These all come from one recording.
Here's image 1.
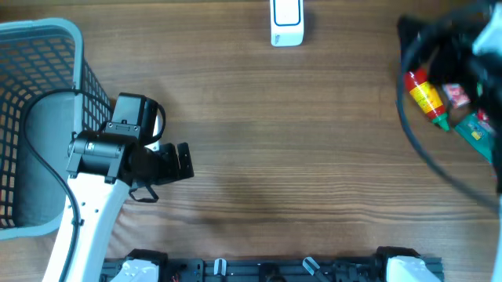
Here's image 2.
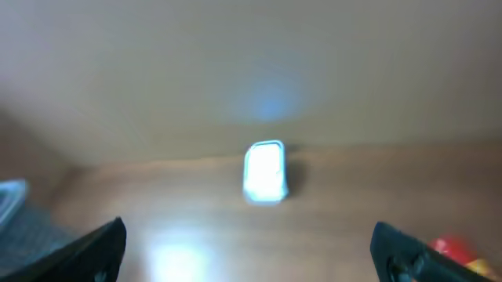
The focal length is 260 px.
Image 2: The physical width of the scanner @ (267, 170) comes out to 4.2 inches.
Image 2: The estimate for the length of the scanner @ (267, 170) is 6.3 inches.
